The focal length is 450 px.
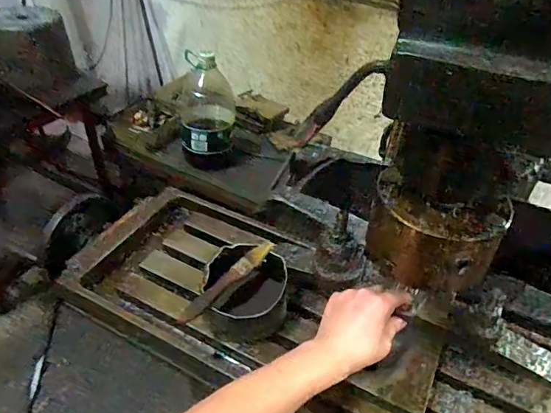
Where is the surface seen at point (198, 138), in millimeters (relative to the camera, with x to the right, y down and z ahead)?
(-254, -226, 1501)

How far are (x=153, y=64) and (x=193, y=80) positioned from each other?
93.7 centimetres

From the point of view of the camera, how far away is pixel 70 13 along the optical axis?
207.5 cm

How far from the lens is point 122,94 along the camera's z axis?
7.571 ft

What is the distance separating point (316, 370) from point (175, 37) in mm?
2071

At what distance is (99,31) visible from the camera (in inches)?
84.06

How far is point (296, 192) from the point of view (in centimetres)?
71.8

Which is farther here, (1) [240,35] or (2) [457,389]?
(1) [240,35]

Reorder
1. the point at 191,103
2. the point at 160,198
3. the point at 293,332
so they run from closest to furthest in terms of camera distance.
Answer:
the point at 293,332 → the point at 160,198 → the point at 191,103

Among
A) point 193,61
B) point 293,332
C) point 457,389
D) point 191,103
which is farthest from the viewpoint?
point 191,103

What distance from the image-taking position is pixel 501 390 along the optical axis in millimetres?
506

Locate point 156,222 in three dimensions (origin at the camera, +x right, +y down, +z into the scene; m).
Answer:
(-0.188, 0.025, 0.713)

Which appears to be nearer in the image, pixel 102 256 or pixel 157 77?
pixel 102 256

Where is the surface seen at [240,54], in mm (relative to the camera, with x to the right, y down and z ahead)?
(-162, -694, 2077)

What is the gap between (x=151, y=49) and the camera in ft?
7.310

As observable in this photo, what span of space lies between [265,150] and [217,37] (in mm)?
722

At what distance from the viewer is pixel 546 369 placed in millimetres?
489

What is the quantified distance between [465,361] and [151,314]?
399mm

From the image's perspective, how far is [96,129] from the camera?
174.8 centimetres

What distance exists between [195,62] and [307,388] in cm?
118.4

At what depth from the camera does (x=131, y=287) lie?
618mm

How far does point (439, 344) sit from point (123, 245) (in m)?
0.443

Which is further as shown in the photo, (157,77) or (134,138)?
(157,77)
